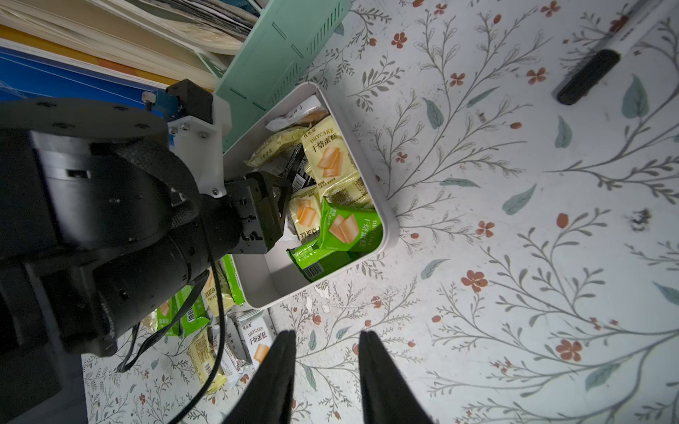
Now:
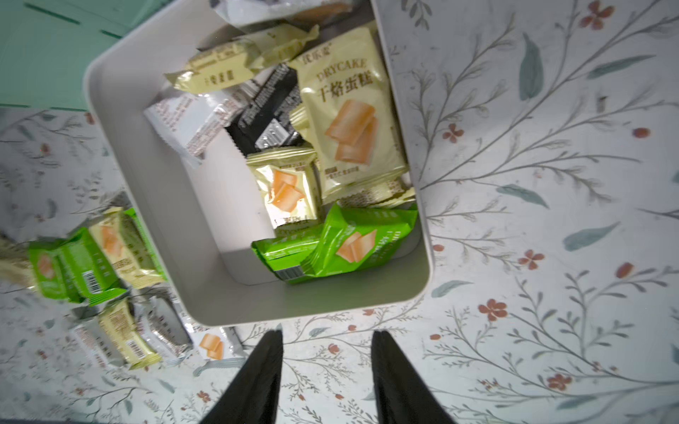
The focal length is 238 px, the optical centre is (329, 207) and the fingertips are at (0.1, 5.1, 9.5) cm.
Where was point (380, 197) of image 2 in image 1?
[355, 197]
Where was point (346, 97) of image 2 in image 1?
[325, 147]
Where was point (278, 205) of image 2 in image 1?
[302, 223]
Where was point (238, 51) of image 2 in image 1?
[273, 139]
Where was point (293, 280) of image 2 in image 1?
[315, 277]
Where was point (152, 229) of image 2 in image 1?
[234, 259]
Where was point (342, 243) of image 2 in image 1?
[332, 223]
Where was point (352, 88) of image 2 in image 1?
[328, 142]
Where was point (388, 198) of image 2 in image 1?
[360, 196]
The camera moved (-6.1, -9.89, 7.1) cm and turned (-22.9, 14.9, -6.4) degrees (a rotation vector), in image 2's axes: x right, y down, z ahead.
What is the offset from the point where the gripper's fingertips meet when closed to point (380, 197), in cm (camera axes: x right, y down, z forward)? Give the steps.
Same point in image 1: (355, 197)
Lens distortion: small
Corrected for the turn = (355, 197) rotated by (22.9, -14.9, 6.4) degrees = (298, 94)
Parallax in y = 94 − 197 = -103 px
Pixels from centre = 94 − 207 = -113 px
Depth = (focal length × move down − pixels from centre × move ahead) / parallax = (238 × (-9.89) − (-113) × 7.1) / (-103) = (-2353.82 − (-802.3)) / (-103) = -1551.52 / (-103) = 15.1 cm
Right of the camera = (x − centre x) × depth / focal length = (380 − 329) × 15.1 / 238 = 3.2 cm
Down from the camera = (y − centre y) × depth / focal length = (197 − 207) × 15.1 / 238 = -0.6 cm
Offset = (right, down, depth) − fingertips = (3.2, -0.6, 15.1) − (0.1, 5.1, 9.5) = (3.1, -5.7, 5.6) cm
Is that point where the fingertips would close? no
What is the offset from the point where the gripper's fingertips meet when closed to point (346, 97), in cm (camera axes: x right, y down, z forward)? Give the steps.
Same point in image 1: (325, 147)
Lens distortion: small
Corrected for the turn = (325, 147) rotated by (22.9, -14.9, 6.4) degrees = (268, 17)
Parallax in y = 17 − 97 = -80 px
Pixels from centre = 17 − 207 = -190 px
Depth = (focal length × move down − pixels from centre × move ahead) / parallax = (238 × (-9.89) − (-190) × 7.1) / (-80) = (-2353.82 − (-1349)) / (-80) = -1004.82 / (-80) = 12.6 cm
Right of the camera ≈ 0.9 cm
Down from the camera ≈ -5.4 cm
Offset = (right, down, depth) − fingertips = (0.9, -5.4, 12.6) − (0.1, 5.1, 9.5) = (0.8, -10.5, 3.1) cm
Is that point where the fingertips would close? no
